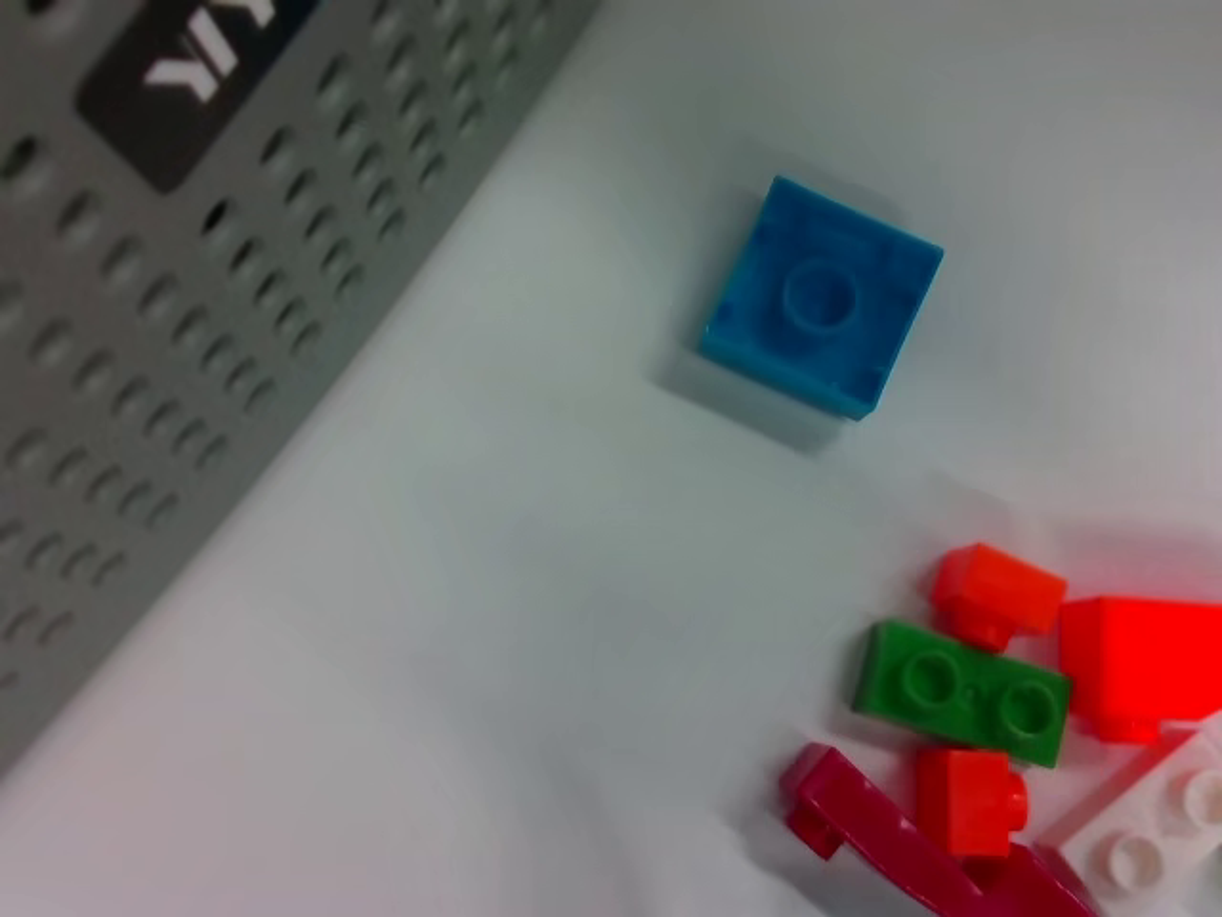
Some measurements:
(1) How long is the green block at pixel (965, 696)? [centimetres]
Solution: 3.2 centimetres
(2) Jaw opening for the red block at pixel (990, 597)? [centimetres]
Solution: 1.9 centimetres
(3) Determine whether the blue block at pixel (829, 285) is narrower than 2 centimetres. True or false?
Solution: false
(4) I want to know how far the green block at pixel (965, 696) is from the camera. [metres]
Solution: 0.188 metres
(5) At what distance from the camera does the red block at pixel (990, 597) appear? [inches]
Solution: 7.4 inches
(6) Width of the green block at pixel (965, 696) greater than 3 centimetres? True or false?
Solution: false
